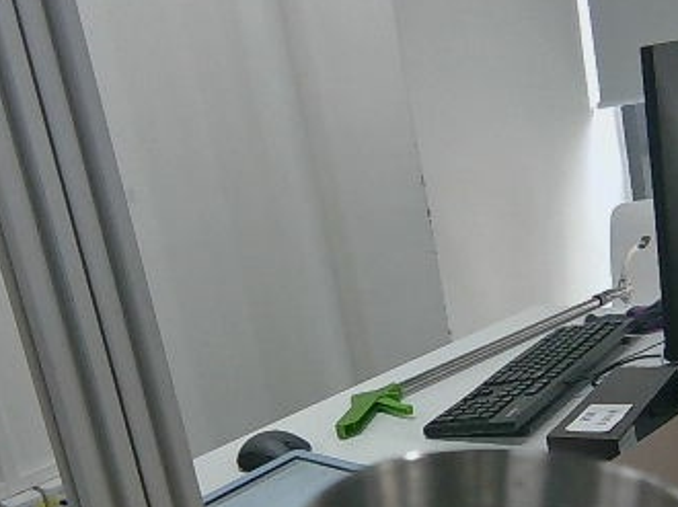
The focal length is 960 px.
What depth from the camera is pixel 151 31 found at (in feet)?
9.049

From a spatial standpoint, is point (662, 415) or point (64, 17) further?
point (662, 415)

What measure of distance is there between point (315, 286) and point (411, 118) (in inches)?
22.42

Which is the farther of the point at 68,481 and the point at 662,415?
the point at 662,415

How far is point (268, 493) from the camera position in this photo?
1078 millimetres

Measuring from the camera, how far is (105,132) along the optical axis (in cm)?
48.9

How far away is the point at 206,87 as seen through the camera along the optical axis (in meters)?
2.841

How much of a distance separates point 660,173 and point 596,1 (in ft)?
7.101

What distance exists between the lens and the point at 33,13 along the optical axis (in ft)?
1.538

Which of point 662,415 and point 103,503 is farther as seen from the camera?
point 662,415

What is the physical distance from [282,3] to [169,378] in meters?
2.254

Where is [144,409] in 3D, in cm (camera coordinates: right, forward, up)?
(-10.1, 50.1, -8.1)

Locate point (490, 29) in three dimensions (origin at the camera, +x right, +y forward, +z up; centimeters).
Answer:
(41.6, 265.3, 61.3)

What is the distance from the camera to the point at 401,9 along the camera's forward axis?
242.1cm

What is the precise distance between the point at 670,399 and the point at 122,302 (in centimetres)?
78.4

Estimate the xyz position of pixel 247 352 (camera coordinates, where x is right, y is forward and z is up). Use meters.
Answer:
(-0.278, 2.935, -0.303)

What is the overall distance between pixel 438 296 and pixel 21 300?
2.080 metres

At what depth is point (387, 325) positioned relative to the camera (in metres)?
2.665

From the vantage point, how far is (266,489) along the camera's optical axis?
109.3 centimetres

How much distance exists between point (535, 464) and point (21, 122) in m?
0.312

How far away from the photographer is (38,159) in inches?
18.45
